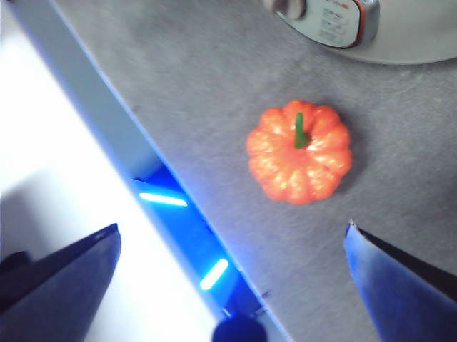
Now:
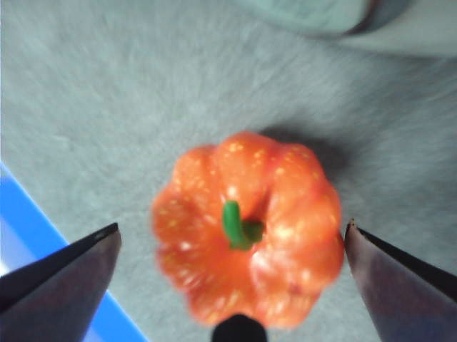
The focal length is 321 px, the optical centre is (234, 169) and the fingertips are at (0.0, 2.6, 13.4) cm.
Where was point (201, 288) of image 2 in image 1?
[274, 168]
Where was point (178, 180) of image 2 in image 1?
[264, 121]
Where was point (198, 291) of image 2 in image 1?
[272, 170]
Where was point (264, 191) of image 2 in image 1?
[310, 121]
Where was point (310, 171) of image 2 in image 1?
[331, 115]
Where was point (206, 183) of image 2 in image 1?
[278, 119]
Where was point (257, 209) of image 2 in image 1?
[307, 128]
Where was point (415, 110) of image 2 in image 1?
[389, 99]
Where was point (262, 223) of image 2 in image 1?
[309, 135]
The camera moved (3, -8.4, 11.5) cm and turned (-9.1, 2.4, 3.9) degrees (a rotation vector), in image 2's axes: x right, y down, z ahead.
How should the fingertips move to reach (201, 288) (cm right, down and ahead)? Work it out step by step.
Match in image 1: (274, 168)
Lens distortion: small
Corrected for the turn = (274, 168) rotated by (9.1, -2.4, -3.9) degrees = (259, 114)
Shift in y = 114 - 288 = -174 px
Pixels from centre = 114 - 169 = -55 px
Depth = (focal length * move down - pixels from centre * move ahead) / shift = (321 * (-8.4) - (-55) * 11.5) / (-174) = (-2696.4 - (-632.5)) / (-174) = -2063.9 / (-174) = 11.9 cm
Right of the camera = (x - centre x) * depth / focal length = (201 - 234) * 11.9 / 321 = -1.2 cm
Down from the camera = (y - centre y) * depth / focal length = (288 - 169) * 11.9 / 321 = 4.4 cm
Offset = (right, down, depth) - fingertips = (-1.2, 4.4, 11.9) - (0.0, 2.6, 13.4) = (-1.2, 1.8, -1.5) cm
Would closing now pinch that exact spot? maybe
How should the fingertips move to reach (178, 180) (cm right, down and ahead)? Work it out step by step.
Match in image 1: (264, 121)
Lens distortion: small
Corrected for the turn = (264, 121) rotated by (9.1, -2.4, -3.9) degrees = (246, 66)
Shift in y = 66 - 180 = -114 px
Pixels from centre = 66 - 169 = -103 px
Depth = (focal length * move down - pixels from centre * move ahead) / shift = (321 * (-8.4) - (-103) * 11.5) / (-114) = (-2696.4 - (-1184.5)) / (-114) = -1511.9 / (-114) = 13.3 cm
Right of the camera = (x - centre x) * depth / focal length = (178 - 234) * 13.3 / 321 = -2.3 cm
Down from the camera = (y - centre y) * depth / focal length = (180 - 169) * 13.3 / 321 = 0.5 cm
Offset = (right, down, depth) - fingertips = (-2.3, 0.5, 13.3) - (0.0, 2.6, 13.4) = (-2.3, -2.1, -0.1) cm
Would closing now pinch that exact spot? no
